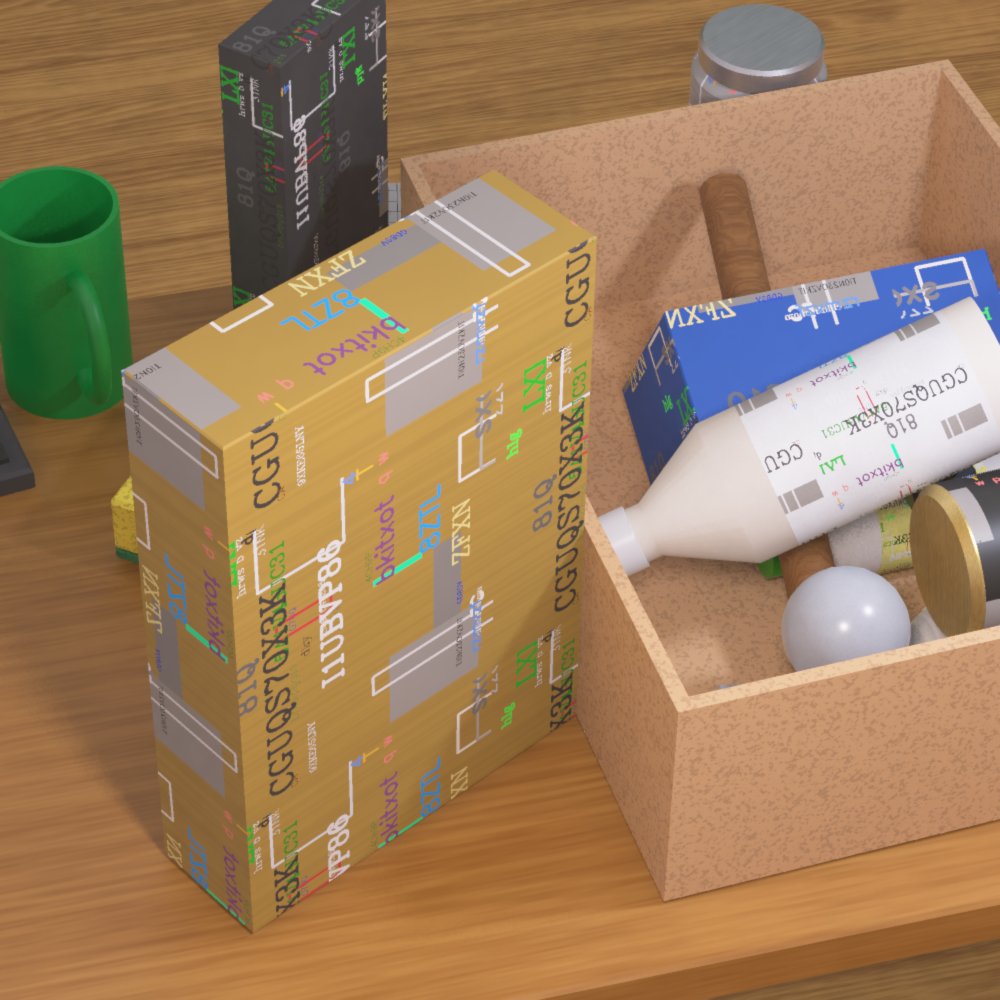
The spot at pixel (241, 298) appears at a camera distance of 5.3ft.
The ball at (843, 618) lies at a distance from the box at (363, 539) of about 0.8ft.
The camera sees the box at (363, 539) at a depth of 4.1ft.
